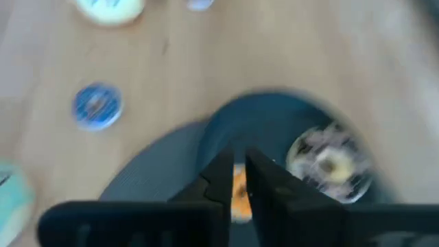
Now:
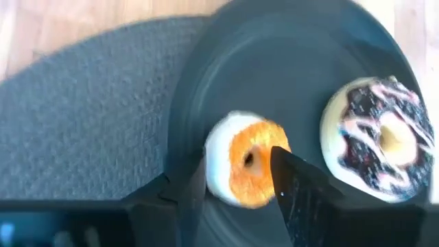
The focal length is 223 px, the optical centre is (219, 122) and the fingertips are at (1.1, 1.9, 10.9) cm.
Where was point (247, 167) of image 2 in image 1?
[242, 196]
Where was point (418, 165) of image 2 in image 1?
[356, 176]
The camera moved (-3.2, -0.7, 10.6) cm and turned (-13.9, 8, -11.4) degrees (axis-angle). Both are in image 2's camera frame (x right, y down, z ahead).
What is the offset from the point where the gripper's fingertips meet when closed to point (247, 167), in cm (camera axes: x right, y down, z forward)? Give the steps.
Match in image 1: (242, 196)
Lens distortion: small
Without the rotation = (242, 196) rotated by (13.9, -8, 11.4) degrees = (201, 139)
Parallax in x = 201 − 247 = -46 px
Pixels from centre = 201 − 219 = -18 px
Depth = (focal length × move right − pixels from centre × move ahead) ÷ parallax = (223 × (-3.2) − (-18) × 10.6) ÷ (-46) = (-713.6 − (-190.8)) ÷ (-46) = -522.8 ÷ (-46) = 11.4 cm
Right of the camera = (x − centre x) × depth ÷ focal length = (247 − 219) × 11.4 ÷ 223 = 1.4 cm
Down from the camera = (y − centre y) × depth ÷ focal length = (167 − 122) × 11.4 ÷ 223 = 2.3 cm
Offset = (right, down, depth) − fingertips = (1.4, 2.3, 11.4) − (1.1, 1.9, 10.9) = (0.3, 0.4, 0.5) cm
If I closed now, would that point be between the fingertips? yes
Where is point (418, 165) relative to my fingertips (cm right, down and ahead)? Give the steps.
Match in image 1: (356, 176)
Lens distortion: small
Without the rotation = (356, 176) rotated by (13.9, -8, 11.4) degrees = (305, 140)
Parallax in x = 305 − 418 = -113 px
Pixels from centre = 305 − 219 = 86 px
Depth = (focal length × move right − pixels from centre × move ahead) ÷ parallax = (223 × (-3.2) − 86 × 10.6) ÷ (-113) = (-713.6 − 911.6) ÷ (-113) = -1625.2 ÷ (-113) = 14.4 cm
Right of the camera ≈ 13.0 cm
Down from the camera ≈ 2.8 cm
Offset = (right, down, depth) − fingertips = (13.0, 2.8, 14.4) − (1.1, 1.9, 10.9) = (11.9, 0.9, 3.5) cm
If I closed now, would that point be between the fingertips? no
